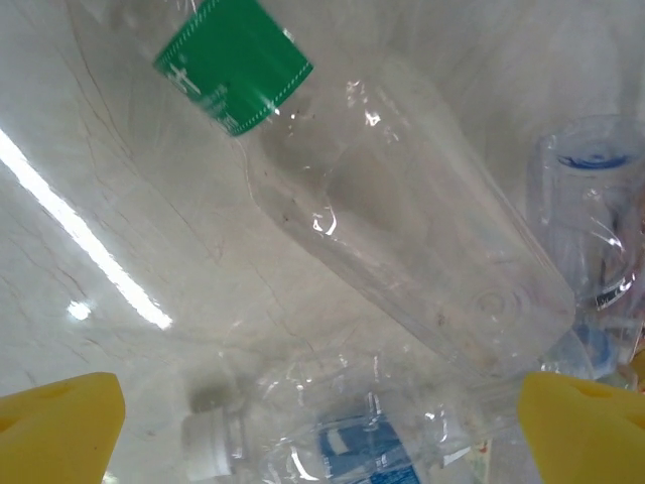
Input: The blue-labelled bottle @ <348, 444> is where the green label @ <238, 69> has to end up. Which way does it move, left or right?
Output: Right
Input: Suppose the green label @ <238, 69> doesn't move. Would the blue-labelled bottle @ <348, 444> have to travel farther from the camera or closer to the camera to reach it?
Output: Closer
Input: In the image, should the blue-labelled bottle @ <348, 444> move up or down to reach the green label @ <238, 69>?
Output: Up
